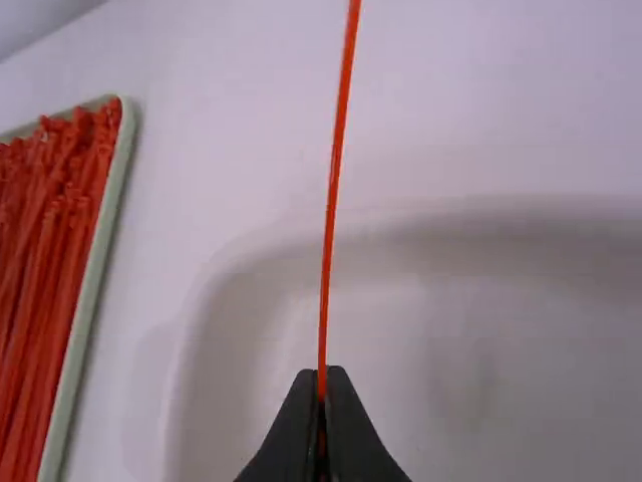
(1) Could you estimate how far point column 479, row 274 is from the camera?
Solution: It's 0.144 metres away.
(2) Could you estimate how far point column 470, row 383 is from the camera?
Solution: It's 0.141 metres away.
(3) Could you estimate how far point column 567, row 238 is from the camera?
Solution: It's 0.116 metres away.
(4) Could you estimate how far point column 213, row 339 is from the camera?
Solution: It's 0.168 metres away.
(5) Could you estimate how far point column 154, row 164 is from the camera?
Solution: It's 0.272 metres away.
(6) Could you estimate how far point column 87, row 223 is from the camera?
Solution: It's 0.268 metres away.
